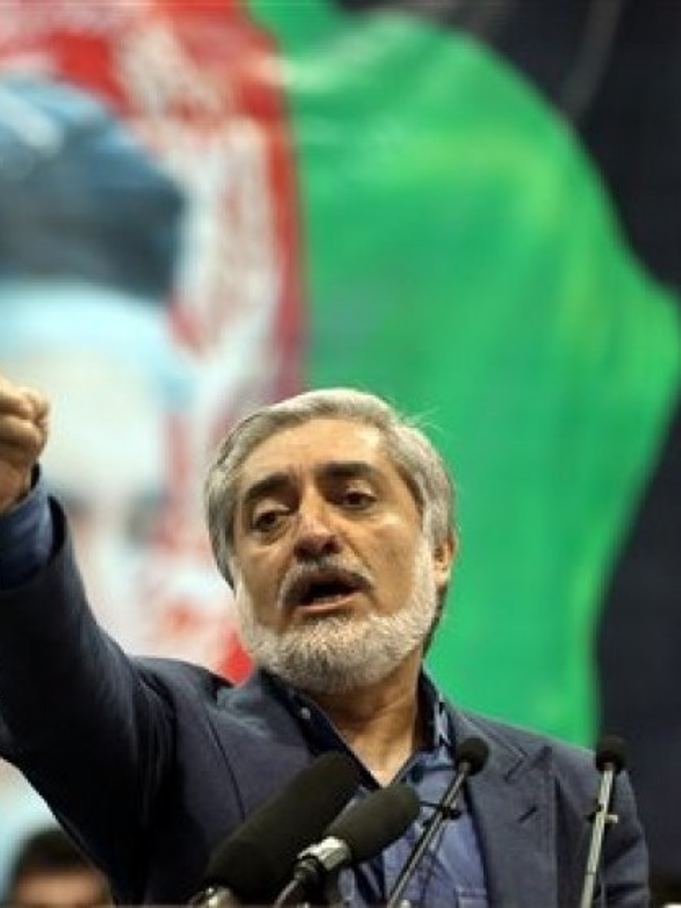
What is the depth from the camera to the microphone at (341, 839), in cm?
444.5
